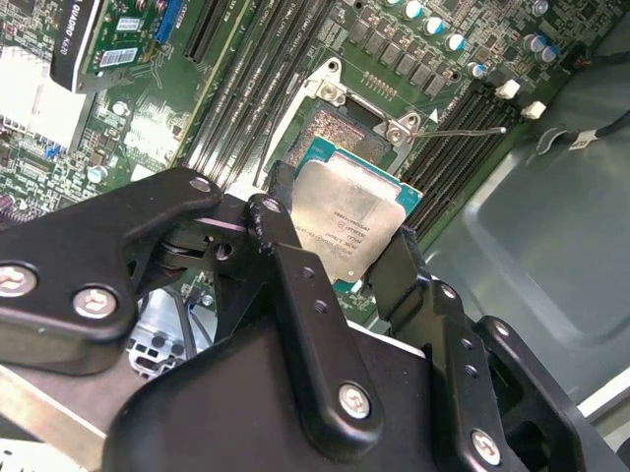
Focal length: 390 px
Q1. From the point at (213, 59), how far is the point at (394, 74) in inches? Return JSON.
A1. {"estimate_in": 4.0}

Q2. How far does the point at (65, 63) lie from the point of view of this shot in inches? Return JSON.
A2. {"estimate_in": 6.0}

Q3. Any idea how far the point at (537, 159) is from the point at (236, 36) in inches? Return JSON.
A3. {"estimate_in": 7.2}

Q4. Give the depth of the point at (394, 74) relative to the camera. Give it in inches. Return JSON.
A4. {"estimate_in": 8.7}

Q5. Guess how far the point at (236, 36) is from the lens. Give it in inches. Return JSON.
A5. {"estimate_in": 8.2}

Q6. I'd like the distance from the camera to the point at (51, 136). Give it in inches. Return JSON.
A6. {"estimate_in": 8.9}

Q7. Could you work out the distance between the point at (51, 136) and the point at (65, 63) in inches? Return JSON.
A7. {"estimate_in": 3.7}

